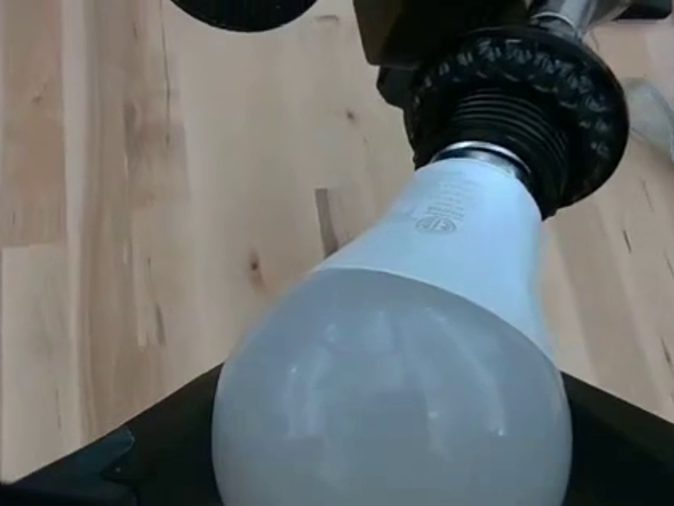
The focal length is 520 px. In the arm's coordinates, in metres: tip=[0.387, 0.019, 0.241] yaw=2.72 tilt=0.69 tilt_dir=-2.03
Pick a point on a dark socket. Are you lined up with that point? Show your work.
Dark socket: at (514, 96)
Going straight down, the gripper lands at: (388, 377)
Error right in the image ≈ 0.045 m
Error up in the image ≈ 0.091 m
Image right, in the arm's axes = (cos(yaw), sin(yaw)) = (cos(2.72), sin(2.72)) = (-0.912, 0.409)
Image up, in the arm's axes = (-sin(yaw), cos(yaw)) = (-0.409, -0.912)
Move = error right × image right + error up × image up = 0.045 × (-0.912, 0.409) + 0.091 × (-0.409, -0.912) = (-0.078, -0.065) m
Goal = tip + move = (0.387, 0.019) + (-0.078, -0.065) = (0.309, -0.046) m
Length of the move = √((-0.078)² + (-0.065)²) = 0.102 m
Lined up (within 0.02 m)? 0.102 ≥ 0.02, so no
